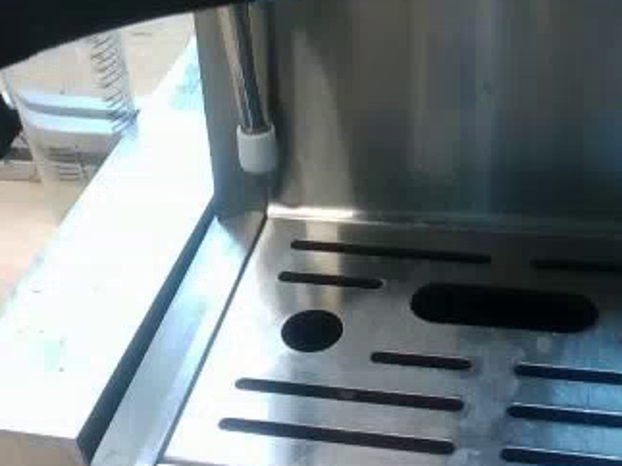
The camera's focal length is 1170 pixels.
How far is the spot at <31, 463> from me, looking through this camera?
0.353m
Looking at this photo, what's the depth of the machine at pixel <588, 93>?
0.346m
Not the pixel distance, the real one: how far is the drip tray at pixel <530, 364> from the wand at pixel <241, 85>?
0.123m
Is the spot at <51, 183> nearer than 0.9m to the camera or not?
yes
Depth estimate for the drip tray at pixel <530, 364>, please.
0.332m
Give me the direct distance from the machine at pixel <588, 93> to the spot at <322, 176>.
0.093m
How far is the spot at <584, 176> from where the picture was taken?
0.364m
Please tell me the depth of the spot at <322, 176> as seen from the camera.
0.390m
